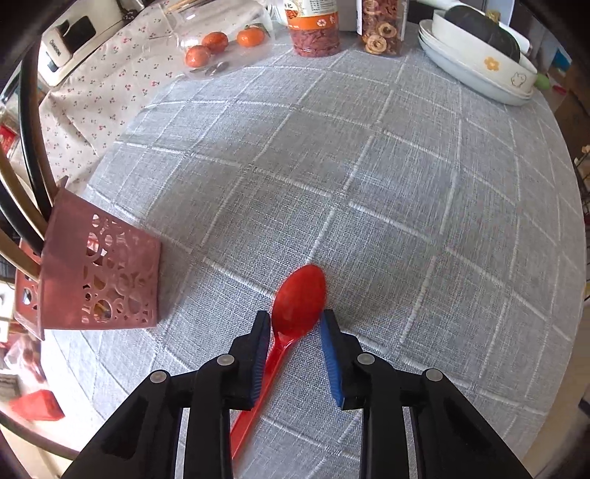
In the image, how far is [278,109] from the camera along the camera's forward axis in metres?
0.17

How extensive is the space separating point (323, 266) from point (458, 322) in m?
0.09

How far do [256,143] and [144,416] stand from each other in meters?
0.18

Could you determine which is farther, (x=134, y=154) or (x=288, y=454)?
(x=134, y=154)

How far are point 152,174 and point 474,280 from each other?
27.5 centimetres

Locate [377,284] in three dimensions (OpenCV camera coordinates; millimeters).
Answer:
(46, 15, 124)

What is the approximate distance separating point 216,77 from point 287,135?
6.40 inches

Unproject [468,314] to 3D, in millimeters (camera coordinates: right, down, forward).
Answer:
(108, 35, 110)

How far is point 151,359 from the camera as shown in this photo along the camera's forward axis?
13.5 cm

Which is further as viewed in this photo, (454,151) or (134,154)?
(134,154)

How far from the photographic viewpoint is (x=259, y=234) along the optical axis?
0.466ft

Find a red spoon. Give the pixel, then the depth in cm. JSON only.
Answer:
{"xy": [299, 300], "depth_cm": 12.2}

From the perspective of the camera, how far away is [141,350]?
137mm

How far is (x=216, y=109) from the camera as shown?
18.0 centimetres

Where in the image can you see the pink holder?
[99, 279]

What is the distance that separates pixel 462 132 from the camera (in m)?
0.14

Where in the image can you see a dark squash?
(485, 32)

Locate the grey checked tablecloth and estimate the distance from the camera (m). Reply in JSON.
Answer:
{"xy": [405, 192], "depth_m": 0.134}

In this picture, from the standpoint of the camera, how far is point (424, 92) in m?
0.15

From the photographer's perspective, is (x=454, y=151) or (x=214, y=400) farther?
(x=454, y=151)

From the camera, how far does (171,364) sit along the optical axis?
0.432ft
